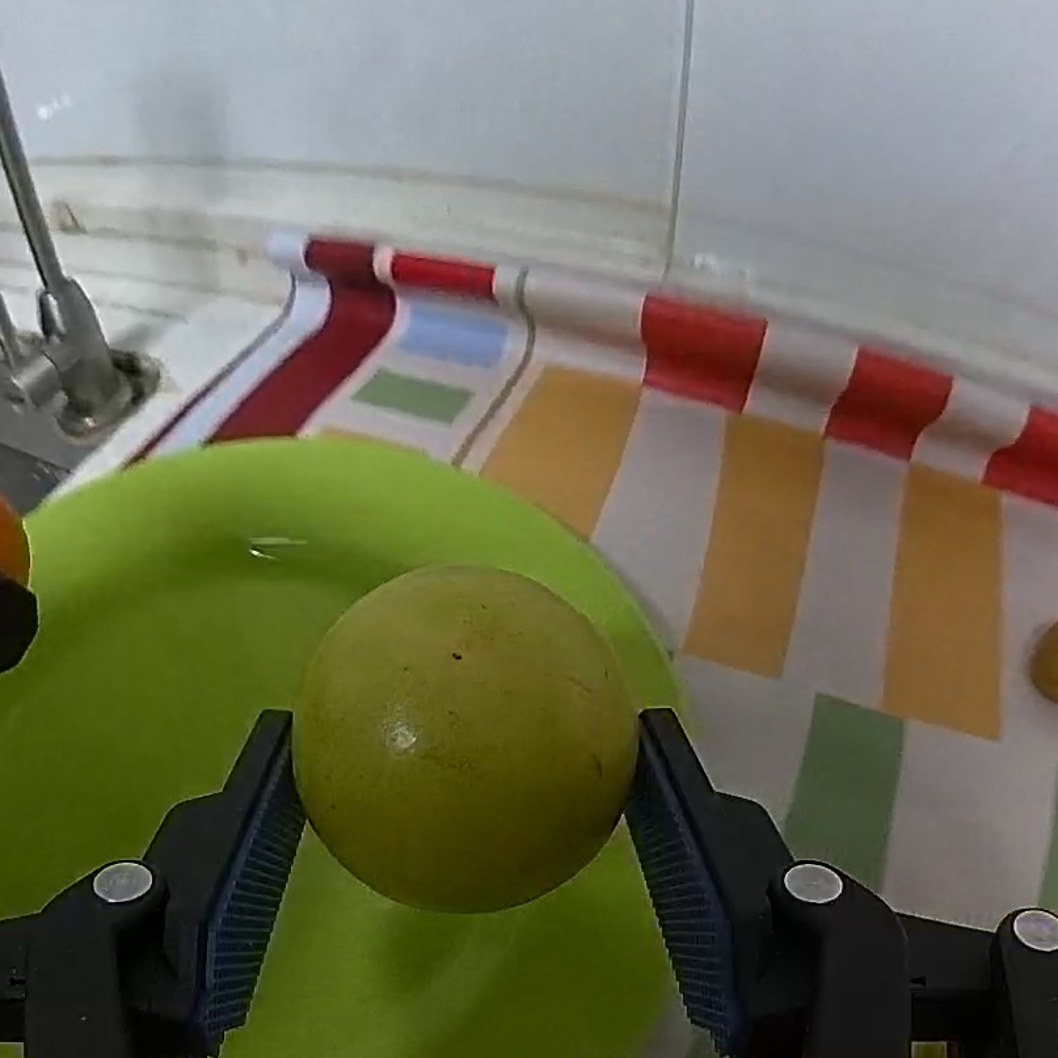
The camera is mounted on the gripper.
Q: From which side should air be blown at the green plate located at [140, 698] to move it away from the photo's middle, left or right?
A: Right.
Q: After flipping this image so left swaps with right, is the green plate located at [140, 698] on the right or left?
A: Right.
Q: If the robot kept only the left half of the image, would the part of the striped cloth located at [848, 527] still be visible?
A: No.
